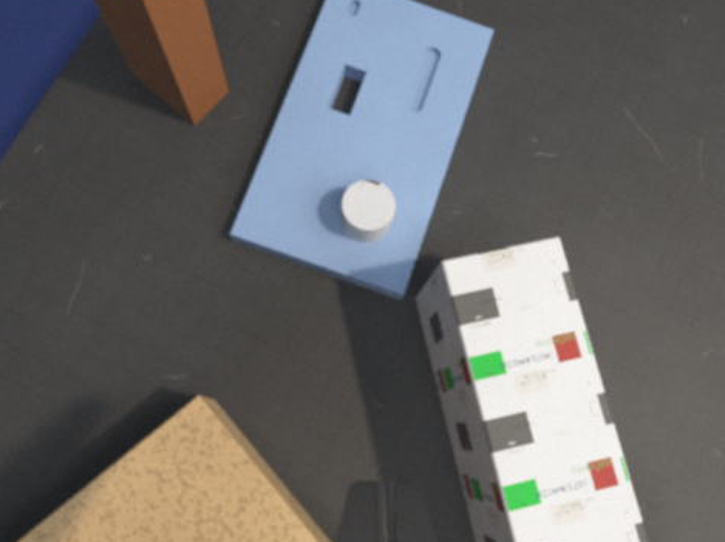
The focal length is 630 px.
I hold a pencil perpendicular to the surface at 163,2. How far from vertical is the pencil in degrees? 90
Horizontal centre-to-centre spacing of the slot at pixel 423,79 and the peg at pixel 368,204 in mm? 97
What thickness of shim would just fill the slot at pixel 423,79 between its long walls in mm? 10
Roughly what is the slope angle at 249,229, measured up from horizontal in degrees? 1
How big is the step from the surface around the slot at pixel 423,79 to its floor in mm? 4
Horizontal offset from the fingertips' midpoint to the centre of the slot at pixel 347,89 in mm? 216
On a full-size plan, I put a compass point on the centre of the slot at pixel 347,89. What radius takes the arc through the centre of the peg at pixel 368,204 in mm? 83
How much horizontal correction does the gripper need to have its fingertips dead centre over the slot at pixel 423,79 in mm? 229
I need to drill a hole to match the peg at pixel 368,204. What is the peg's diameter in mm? 29
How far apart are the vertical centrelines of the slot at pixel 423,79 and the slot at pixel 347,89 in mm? 48
